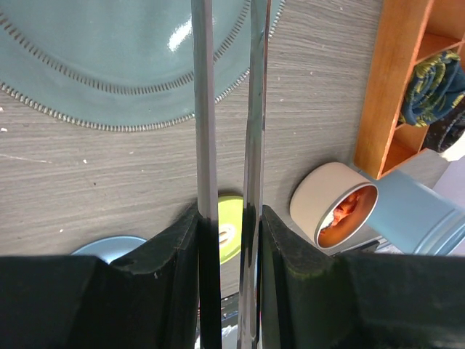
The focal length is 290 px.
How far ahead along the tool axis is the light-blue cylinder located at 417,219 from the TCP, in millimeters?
127 mm.
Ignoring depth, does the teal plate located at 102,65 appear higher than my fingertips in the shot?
Yes.
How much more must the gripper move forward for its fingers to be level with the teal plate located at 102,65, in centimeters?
9.3 cm more.
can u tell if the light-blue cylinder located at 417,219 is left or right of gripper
The answer is right.
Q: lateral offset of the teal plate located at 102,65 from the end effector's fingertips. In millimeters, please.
About 84 mm to the left.
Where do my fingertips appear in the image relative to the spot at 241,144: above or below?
In the image, the fingertips are below the spot at 241,144.
